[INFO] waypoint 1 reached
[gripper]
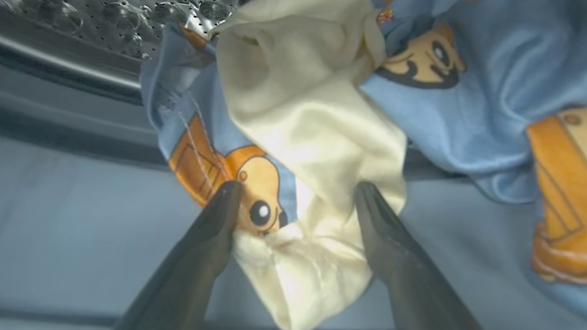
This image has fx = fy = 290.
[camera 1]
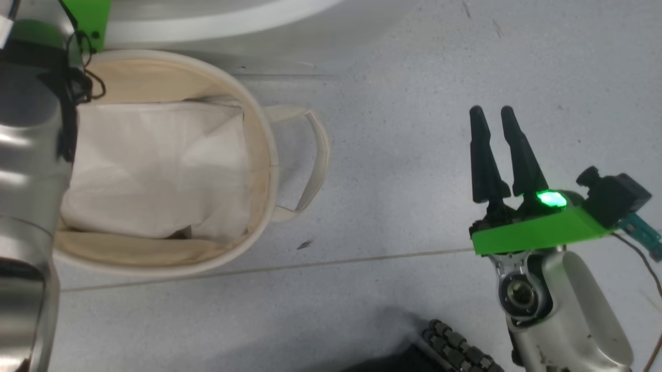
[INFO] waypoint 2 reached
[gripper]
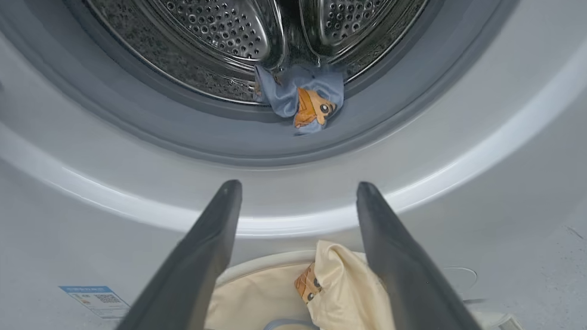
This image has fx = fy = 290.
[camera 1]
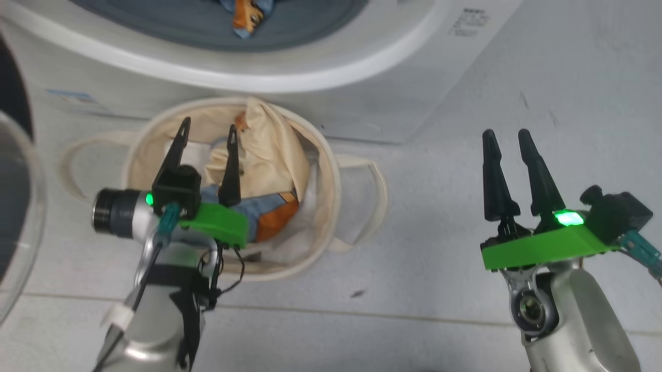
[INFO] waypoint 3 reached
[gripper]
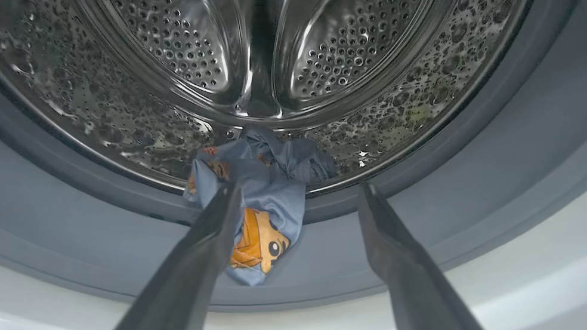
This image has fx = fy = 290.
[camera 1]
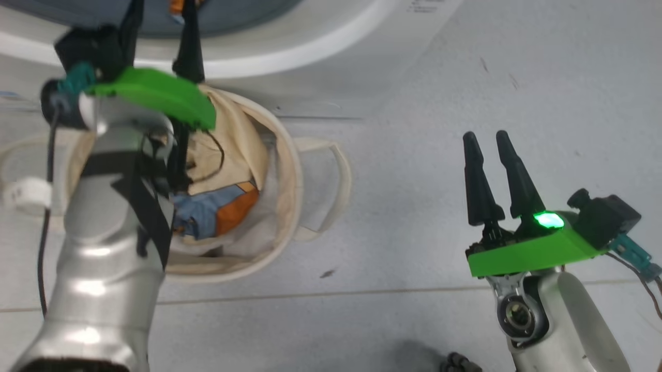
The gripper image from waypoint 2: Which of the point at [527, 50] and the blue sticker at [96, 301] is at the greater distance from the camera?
blue sticker at [96, 301]

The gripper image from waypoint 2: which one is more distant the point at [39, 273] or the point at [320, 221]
point at [39, 273]

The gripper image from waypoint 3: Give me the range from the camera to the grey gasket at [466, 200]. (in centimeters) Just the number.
12.7

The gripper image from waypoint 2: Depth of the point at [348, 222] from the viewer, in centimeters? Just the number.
28.1

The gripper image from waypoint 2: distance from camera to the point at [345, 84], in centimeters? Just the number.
25.3

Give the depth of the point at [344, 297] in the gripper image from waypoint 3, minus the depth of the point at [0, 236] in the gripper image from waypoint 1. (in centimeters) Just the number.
7.0

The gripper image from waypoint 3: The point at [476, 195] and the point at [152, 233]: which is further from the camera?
point at [152, 233]

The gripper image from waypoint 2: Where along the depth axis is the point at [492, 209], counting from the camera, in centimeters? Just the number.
26.3

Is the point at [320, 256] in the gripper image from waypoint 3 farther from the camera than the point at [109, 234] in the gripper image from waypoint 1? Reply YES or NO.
YES

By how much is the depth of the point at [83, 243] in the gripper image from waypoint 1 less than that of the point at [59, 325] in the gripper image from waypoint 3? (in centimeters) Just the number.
8.8

